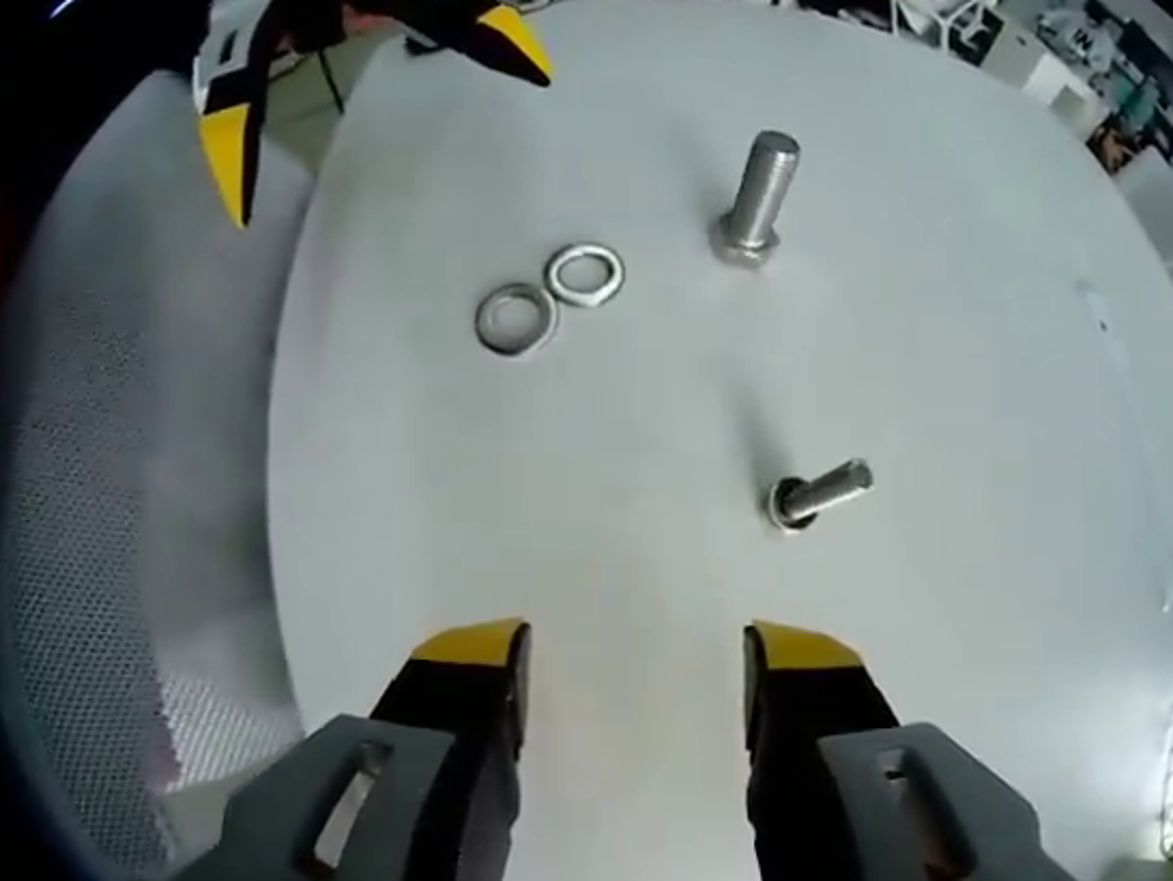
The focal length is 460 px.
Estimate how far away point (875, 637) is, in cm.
14.7
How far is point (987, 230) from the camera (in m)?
0.227
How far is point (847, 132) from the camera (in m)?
0.248
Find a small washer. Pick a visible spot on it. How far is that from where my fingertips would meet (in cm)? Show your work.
Where the fingertips would meet: pixel (632, 636), depth ≈ 12.5 cm
Small washer: pixel (587, 299), depth ≈ 18.9 cm
Forward = object depth - fingertip depth = 18.9 - 12.5 = 6.4 cm
Right of the fingertips ≈ -1.7 cm
Down from the fingertips ≈ -11.7 cm
Straight-line distance = sqrt(forward^2 + right^2 + down^2) = sqrt(6.4^2 + (-1.7)^2 + (-11.7)^2) = 13.4 cm
